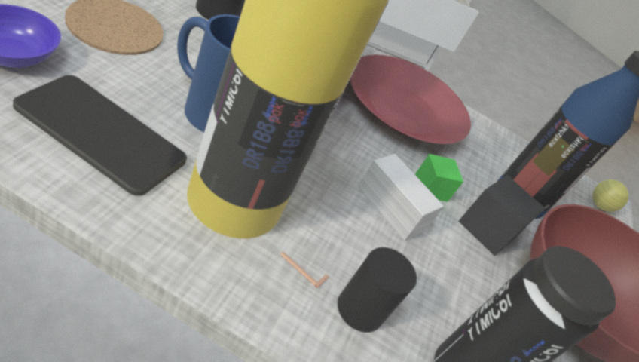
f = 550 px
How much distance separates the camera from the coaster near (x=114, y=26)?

24.0 inches from the camera.

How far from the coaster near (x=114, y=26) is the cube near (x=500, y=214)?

About 18.3 inches.

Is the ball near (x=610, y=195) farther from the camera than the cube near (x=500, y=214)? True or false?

True.

